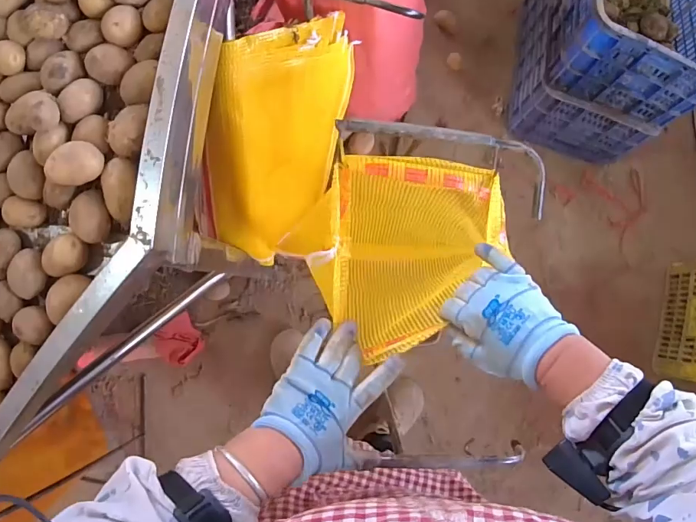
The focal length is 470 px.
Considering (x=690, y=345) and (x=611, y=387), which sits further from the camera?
(x=690, y=345)

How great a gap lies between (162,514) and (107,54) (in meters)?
0.430

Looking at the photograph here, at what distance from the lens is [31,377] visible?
39.7 centimetres

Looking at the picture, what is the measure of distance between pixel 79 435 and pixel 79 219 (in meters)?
1.011

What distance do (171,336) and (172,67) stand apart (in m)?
0.897

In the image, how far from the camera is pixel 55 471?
1.007 m

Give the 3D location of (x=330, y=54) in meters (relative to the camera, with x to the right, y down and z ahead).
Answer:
(-0.024, -0.303, 0.644)

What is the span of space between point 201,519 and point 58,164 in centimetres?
33.8

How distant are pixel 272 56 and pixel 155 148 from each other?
0.861 feet

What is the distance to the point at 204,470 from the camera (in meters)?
0.330

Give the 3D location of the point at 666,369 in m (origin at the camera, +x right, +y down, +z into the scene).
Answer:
(0.919, 0.324, 1.107)

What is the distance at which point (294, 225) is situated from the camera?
0.803 metres

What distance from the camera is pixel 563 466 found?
344 mm

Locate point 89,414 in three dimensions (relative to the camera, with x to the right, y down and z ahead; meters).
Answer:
(-0.727, 0.445, 1.139)

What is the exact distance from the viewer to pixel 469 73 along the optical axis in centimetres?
127.4

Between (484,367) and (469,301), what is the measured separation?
63mm

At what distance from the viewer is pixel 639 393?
31.6 cm

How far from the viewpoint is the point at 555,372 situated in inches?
14.50

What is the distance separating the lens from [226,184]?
67.5cm
